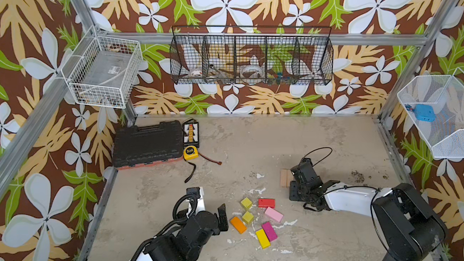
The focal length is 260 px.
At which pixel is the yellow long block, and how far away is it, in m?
(263, 238), 0.866 m
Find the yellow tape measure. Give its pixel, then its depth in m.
(191, 152), 1.067 m
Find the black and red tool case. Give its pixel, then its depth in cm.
(134, 145), 107.1 cm
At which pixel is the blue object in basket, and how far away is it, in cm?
(423, 111), 87.6 cm
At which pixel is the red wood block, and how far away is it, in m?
(261, 203), 0.941 m
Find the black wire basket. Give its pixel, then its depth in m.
(216, 55), 1.002 m
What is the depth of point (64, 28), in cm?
79.9
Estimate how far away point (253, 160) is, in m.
1.071
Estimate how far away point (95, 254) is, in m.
0.860
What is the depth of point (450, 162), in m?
0.852
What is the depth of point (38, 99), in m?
0.693
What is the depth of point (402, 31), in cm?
94.4
